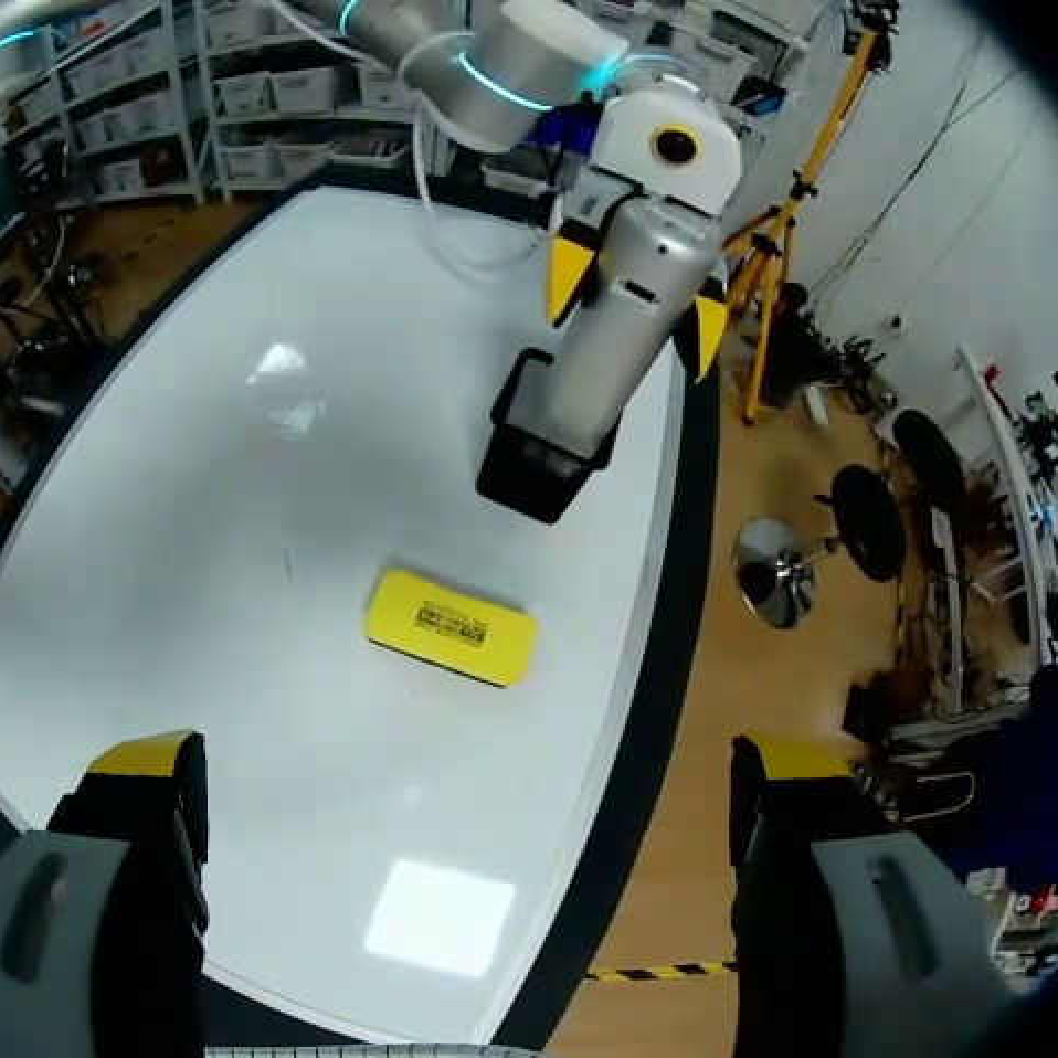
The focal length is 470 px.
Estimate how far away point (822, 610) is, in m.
1.264
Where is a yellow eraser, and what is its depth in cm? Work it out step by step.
Position in the image: (425, 619)
Endpoints: (371, 601), (530, 657)
Apparent size = sqrt((530 - 371)^2 + (657 - 601)^2) = 169 px
Actual size ≈ 11.0 cm
Depth = focal length * actual size / apparent size = 470 * 11.0 / 169 = 30.6 cm
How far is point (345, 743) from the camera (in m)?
0.288
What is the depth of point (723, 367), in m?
1.603
